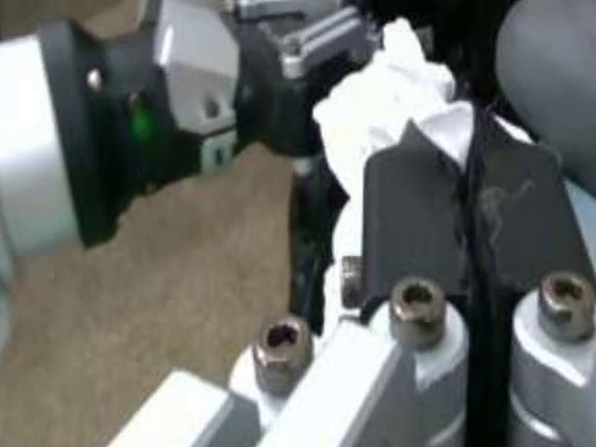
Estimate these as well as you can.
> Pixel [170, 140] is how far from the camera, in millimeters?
280
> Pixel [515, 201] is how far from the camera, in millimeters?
110
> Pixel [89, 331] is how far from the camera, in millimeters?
756
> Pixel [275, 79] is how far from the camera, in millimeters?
281
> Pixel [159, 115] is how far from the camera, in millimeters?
275
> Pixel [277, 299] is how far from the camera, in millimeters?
672
